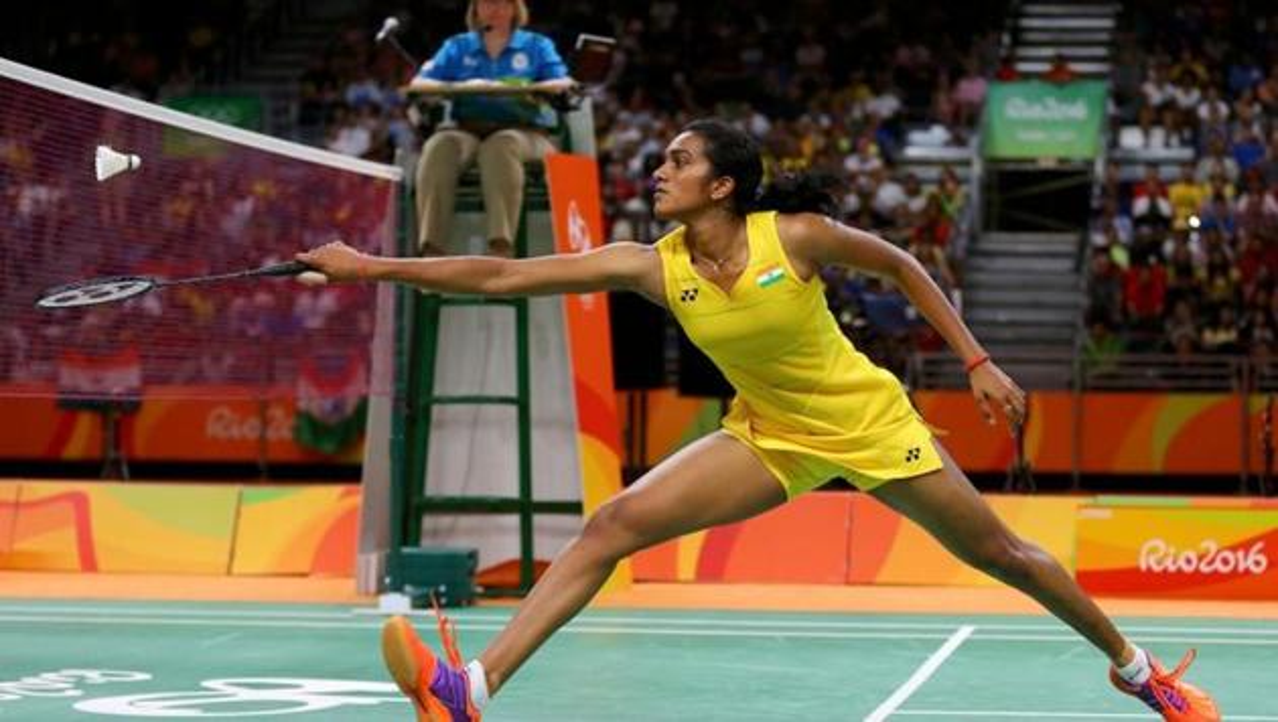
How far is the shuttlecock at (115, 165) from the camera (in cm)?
802.3
